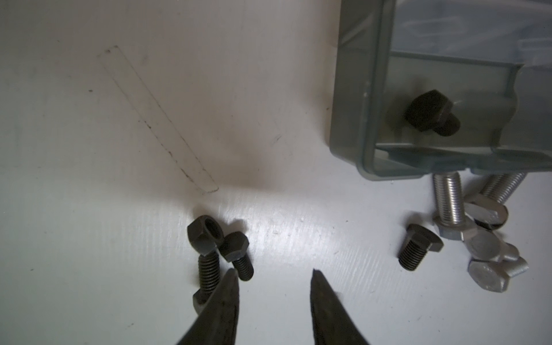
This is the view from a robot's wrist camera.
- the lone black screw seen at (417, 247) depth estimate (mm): 151
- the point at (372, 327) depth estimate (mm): 181
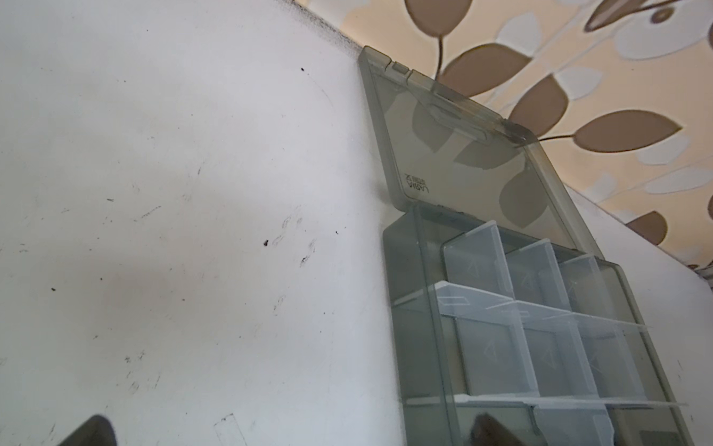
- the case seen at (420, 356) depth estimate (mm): 251
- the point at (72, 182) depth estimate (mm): 185
